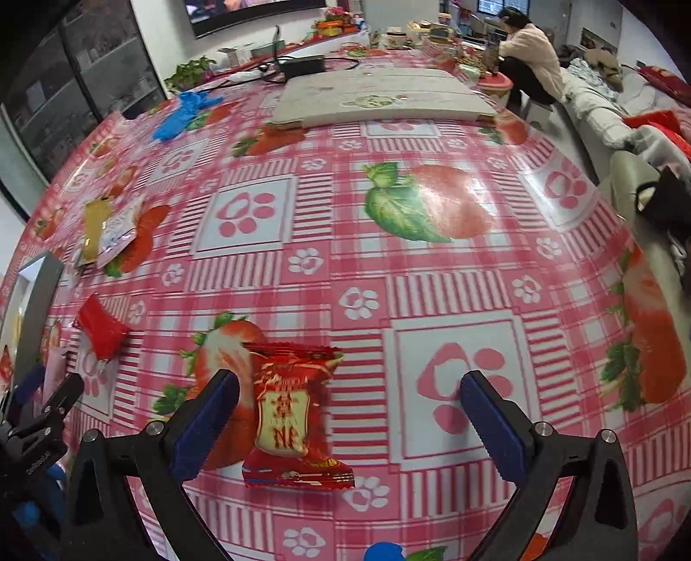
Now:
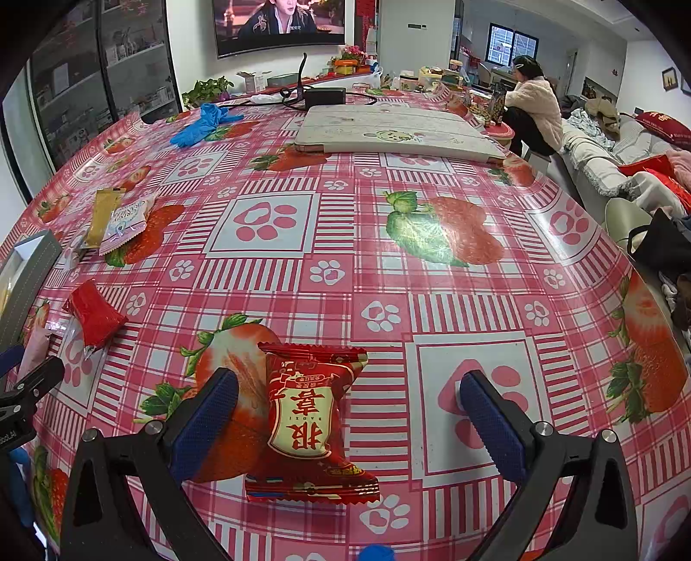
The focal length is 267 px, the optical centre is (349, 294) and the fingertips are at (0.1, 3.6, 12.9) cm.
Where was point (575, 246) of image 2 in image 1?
[572, 211]
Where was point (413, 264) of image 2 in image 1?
[393, 244]
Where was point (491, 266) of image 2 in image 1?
[477, 239]
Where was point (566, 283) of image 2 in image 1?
[562, 252]
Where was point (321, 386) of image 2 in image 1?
[296, 390]
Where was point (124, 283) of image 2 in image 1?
[124, 293]
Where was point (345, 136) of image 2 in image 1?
[323, 107]
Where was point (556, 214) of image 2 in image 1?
[552, 175]
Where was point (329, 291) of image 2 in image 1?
[308, 281]
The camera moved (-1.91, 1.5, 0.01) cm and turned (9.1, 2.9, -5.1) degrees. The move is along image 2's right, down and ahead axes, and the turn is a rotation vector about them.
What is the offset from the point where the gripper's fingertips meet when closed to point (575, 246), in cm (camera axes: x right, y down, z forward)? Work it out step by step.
In image 1: (572, 211)
Lens distortion: too large to triangulate
Depth by eye ≈ 15.7 cm
Right of the camera ≈ 18.5 cm
Down from the camera ≈ -4.0 cm
Offset = (right, down, depth) − fingertips = (18.5, -4.0, 15.7) − (0.1, 3.6, 12.9) = (18.4, -7.6, 2.8) cm
Is that point where the fingertips would close? no
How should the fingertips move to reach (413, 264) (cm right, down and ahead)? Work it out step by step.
In image 1: (393, 244)
Lens distortion: small
Without the rotation = (393, 244) rotated by (-9.1, -2.9, 5.1) degrees = (381, 291)
Disparity in x = 381 − 413 = -32 px
Pixels from centre = 381 − 349 = 32 px
Depth = (focal length × move right − pixels from centre × move ahead) / disparity = (267 × (-1.91) − 32 × 0.01) / (-32) = (-509.97 − 0.32) / (-32) = -510.29 / (-32) = 15.9 cm
Right of the camera ≈ 4.0 cm
Down from the camera ≈ -1.9 cm
Offset = (right, down, depth) − fingertips = (4.0, -1.9, 15.9) − (0.1, 3.6, 12.9) = (3.9, -5.5, 3.0) cm
Is that point where the fingertips would close? no
